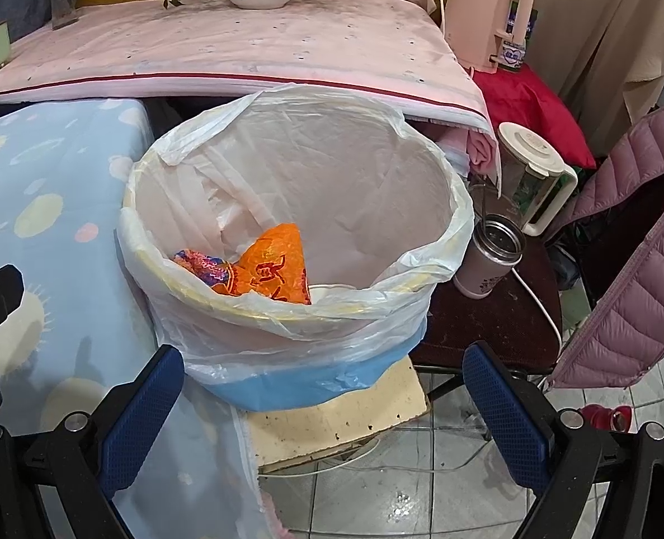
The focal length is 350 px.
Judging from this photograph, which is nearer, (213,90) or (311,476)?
(213,90)

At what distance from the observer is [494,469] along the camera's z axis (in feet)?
2.54

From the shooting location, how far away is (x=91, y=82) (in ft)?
1.04

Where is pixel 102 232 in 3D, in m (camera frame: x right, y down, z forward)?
(-0.158, -0.024, 0.200)

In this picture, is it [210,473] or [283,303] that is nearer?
[283,303]

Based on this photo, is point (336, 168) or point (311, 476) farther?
point (311, 476)

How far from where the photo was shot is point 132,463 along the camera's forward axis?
65 mm

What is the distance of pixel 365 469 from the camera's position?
767mm

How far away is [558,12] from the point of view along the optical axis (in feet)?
1.90

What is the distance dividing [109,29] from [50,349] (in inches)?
28.31

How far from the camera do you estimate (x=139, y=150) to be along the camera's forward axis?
0.962ft

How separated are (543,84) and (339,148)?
663 mm

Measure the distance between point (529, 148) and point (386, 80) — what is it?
12.30 inches

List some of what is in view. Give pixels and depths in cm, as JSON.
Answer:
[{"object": "orange wrapper", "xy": [275, 268], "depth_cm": 34.1}, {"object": "pink appliance", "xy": [488, 22], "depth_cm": 50.9}, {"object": "trash bin", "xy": [323, 340], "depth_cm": 17.8}]

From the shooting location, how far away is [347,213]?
1.276 feet

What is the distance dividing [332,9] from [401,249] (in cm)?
59.6

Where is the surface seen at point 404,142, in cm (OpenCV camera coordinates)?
(6.4, -11.0, 28.5)

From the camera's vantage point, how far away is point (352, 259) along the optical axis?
41.2 cm
